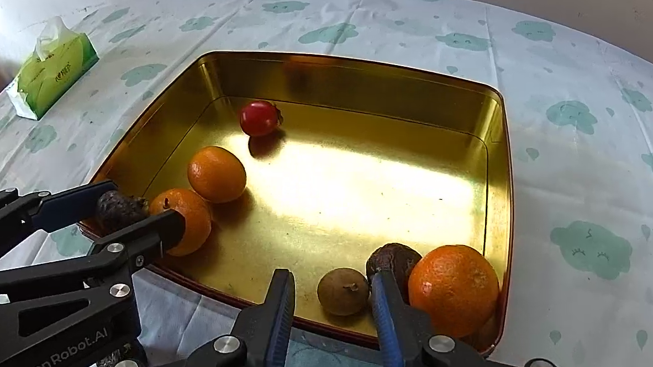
Let's figure out how wide the small cherry tomato is. [millimeters] Leave out the unit. 30
How far off is the tray from whoever took this picture, in millimeters? Leave out the unit. 238
From where this photo was taken, how far away is the dark wrinkled fruit near 396,258, in millimeters? Leave out the unit. 158
What's the camera depth reading for the small cherry tomato, in millimeters? Leave out the unit. 245
